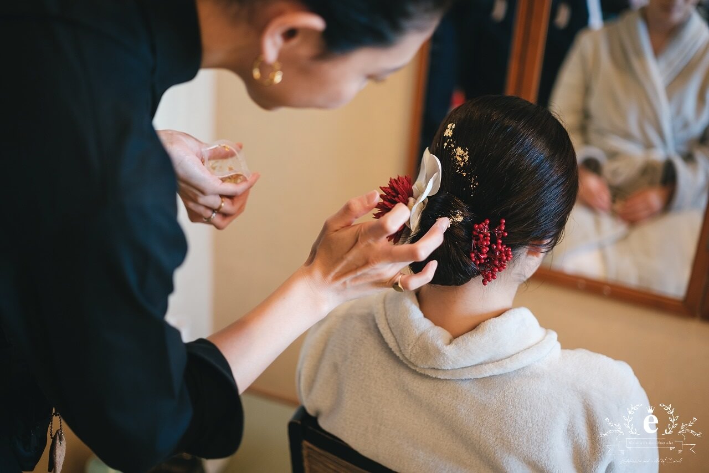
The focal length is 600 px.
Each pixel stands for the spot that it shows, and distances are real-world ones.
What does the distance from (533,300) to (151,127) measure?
1547 mm

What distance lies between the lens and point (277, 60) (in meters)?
0.65

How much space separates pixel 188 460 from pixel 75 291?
144cm

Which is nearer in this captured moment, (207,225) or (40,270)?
(40,270)

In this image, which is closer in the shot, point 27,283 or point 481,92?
point 27,283

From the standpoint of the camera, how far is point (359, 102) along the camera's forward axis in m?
2.04

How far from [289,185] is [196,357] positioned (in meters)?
1.51

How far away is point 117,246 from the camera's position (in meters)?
0.57

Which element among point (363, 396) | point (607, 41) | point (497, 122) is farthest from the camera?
point (607, 41)

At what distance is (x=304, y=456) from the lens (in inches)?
43.6

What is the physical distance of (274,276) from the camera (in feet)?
7.61

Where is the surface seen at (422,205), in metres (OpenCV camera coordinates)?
(0.11, -0.05, 0.93)

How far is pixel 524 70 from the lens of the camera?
1781 mm

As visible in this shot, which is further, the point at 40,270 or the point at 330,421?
the point at 330,421

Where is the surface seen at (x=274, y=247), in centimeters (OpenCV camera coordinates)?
(-30, 4, 229)

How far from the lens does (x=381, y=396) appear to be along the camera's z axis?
1.08 meters

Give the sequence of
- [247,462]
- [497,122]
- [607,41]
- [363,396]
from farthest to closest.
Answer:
[247,462]
[607,41]
[363,396]
[497,122]

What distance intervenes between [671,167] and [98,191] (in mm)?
1542

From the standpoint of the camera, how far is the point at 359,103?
80.2 inches

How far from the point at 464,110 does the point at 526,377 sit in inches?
17.6

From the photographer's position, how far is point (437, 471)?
102cm

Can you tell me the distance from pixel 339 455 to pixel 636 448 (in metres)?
0.48

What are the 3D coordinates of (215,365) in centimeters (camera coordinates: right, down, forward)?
(-17, 16, 73)
